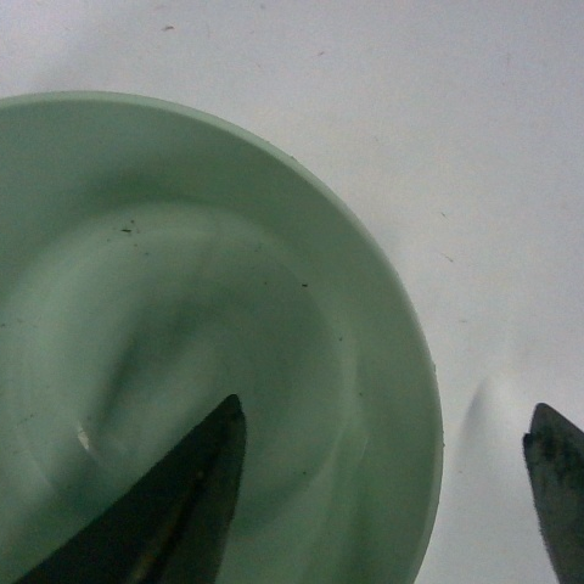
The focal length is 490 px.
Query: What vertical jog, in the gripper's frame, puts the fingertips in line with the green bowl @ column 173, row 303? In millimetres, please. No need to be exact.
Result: Approximately 7 mm up.
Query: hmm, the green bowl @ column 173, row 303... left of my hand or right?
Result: From what I can see, left.
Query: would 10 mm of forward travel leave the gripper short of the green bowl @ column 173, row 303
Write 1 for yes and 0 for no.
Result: 1
